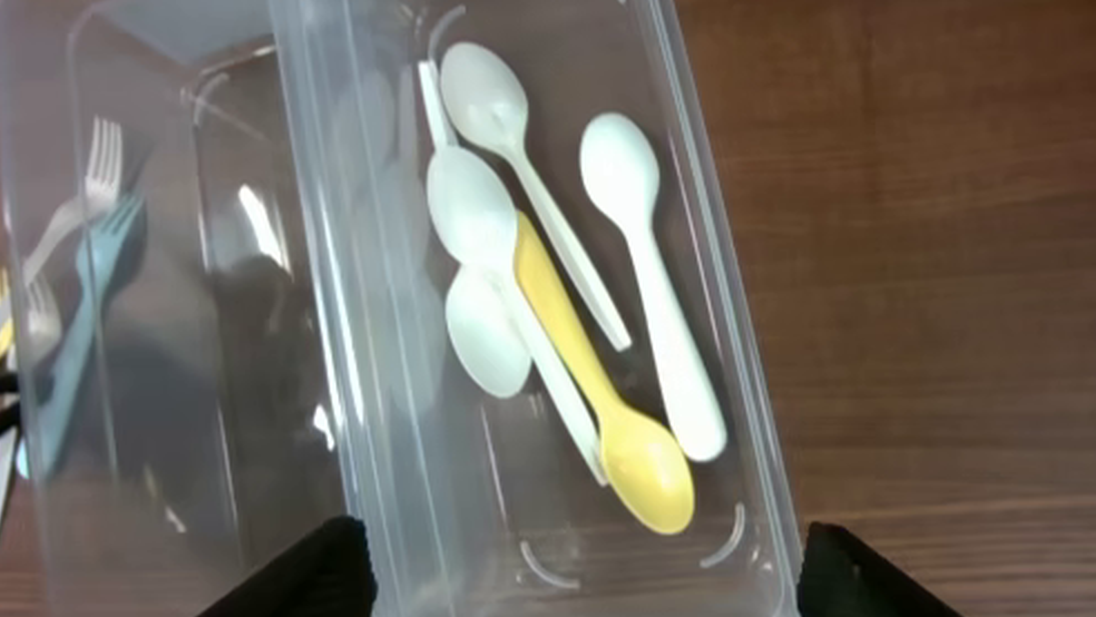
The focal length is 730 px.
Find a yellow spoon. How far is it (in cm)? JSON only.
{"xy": [642, 457], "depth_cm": 29.9}
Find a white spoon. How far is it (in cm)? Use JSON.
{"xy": [618, 161], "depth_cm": 31.4}
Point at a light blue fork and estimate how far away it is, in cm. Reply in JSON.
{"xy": [108, 237], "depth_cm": 38.5}
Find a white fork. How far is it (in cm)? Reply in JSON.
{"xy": [108, 136], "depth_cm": 39.3}
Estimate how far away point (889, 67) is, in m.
0.32
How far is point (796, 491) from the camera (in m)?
0.30
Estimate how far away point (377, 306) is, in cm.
34.9
